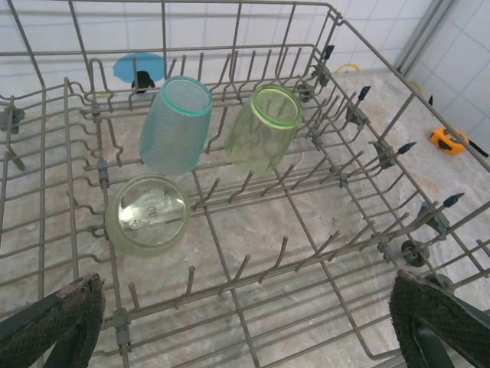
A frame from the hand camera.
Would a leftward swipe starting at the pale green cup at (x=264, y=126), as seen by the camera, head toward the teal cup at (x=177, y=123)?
Yes
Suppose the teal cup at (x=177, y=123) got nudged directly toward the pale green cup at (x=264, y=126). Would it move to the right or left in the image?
Right
